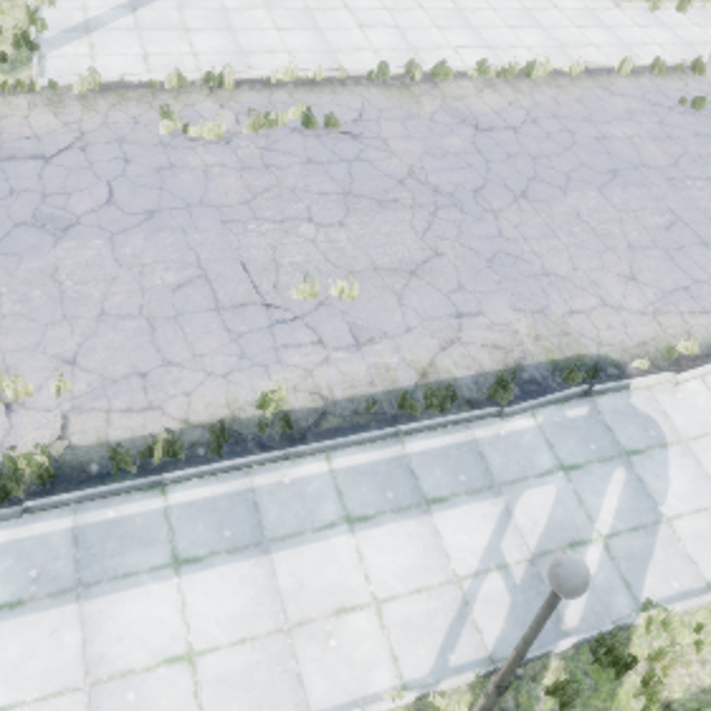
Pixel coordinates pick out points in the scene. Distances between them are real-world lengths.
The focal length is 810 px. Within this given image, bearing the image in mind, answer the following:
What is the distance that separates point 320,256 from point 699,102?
35.1 feet

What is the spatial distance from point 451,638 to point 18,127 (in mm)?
10956

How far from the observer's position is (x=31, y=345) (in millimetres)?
11130

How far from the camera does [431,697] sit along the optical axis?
8.82 meters

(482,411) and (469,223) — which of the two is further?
(469,223)

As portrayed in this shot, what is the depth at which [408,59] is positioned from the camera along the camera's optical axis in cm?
1757

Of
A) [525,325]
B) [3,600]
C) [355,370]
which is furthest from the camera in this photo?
[525,325]

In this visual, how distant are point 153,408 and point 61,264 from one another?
9.86ft

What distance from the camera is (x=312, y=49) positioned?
17264 millimetres

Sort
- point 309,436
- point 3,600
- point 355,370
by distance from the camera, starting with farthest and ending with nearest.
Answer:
point 355,370 → point 309,436 → point 3,600

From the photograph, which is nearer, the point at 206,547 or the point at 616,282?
the point at 206,547

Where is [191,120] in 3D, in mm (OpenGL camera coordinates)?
(-3065, 4465, -14923)

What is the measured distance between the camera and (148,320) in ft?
38.3

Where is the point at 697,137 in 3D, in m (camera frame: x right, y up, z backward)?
(7.60, 4.86, -17.06)

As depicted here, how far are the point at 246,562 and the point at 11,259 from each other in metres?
5.88

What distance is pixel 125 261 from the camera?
486 inches

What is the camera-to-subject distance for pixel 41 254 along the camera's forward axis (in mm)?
12213

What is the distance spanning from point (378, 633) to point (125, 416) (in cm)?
409

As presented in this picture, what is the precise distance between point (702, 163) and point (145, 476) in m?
12.9

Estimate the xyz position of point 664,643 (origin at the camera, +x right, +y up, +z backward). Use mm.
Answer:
(3462, -3142, -9355)

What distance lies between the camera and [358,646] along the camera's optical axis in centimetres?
915

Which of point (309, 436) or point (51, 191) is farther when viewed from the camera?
point (51, 191)

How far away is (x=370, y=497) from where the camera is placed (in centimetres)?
1030
